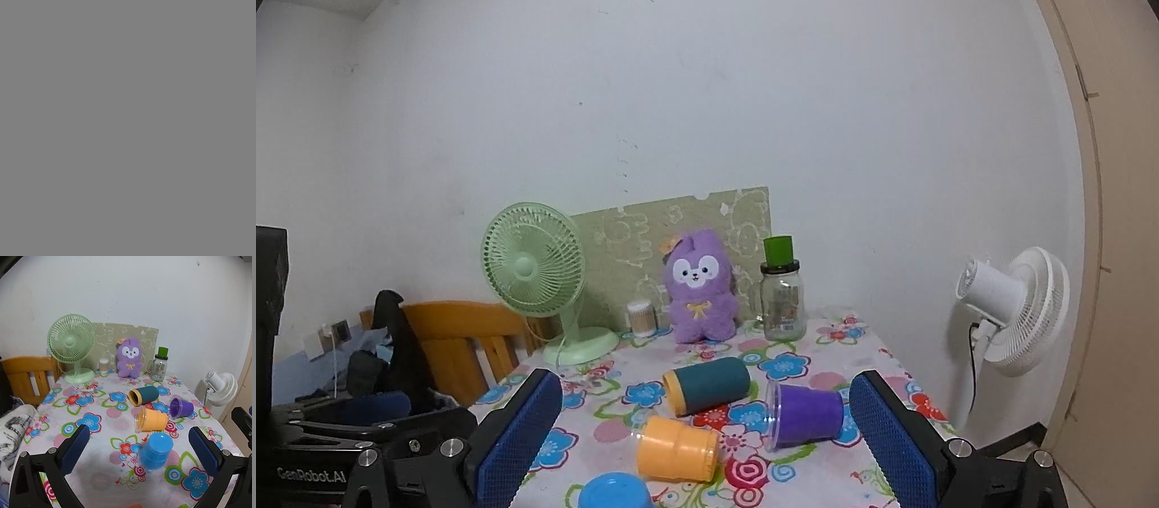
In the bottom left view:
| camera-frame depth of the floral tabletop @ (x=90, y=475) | 19.6 cm |
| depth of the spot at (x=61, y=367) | 63.9 cm |
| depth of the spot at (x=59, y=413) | 36.5 cm |
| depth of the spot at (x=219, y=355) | 76.3 cm |
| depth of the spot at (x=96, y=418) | 36.3 cm |
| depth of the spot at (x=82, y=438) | 9.4 cm |
